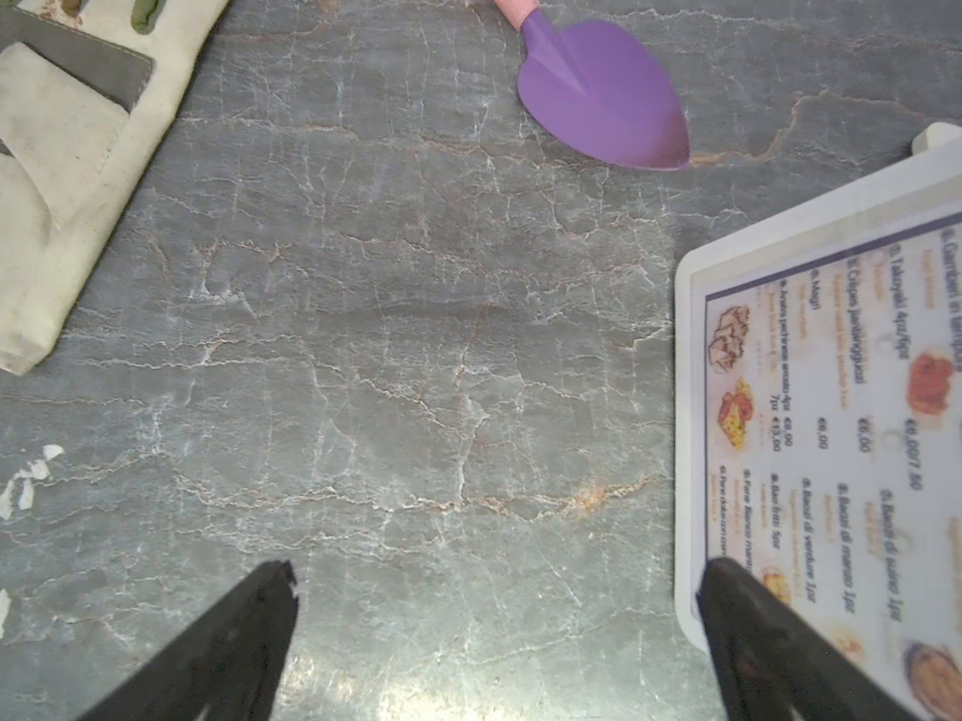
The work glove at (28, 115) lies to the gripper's left.
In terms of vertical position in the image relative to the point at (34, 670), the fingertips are further up.
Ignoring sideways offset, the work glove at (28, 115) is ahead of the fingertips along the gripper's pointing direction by 18.3 centimetres.
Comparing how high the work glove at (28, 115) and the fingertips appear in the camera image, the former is higher.
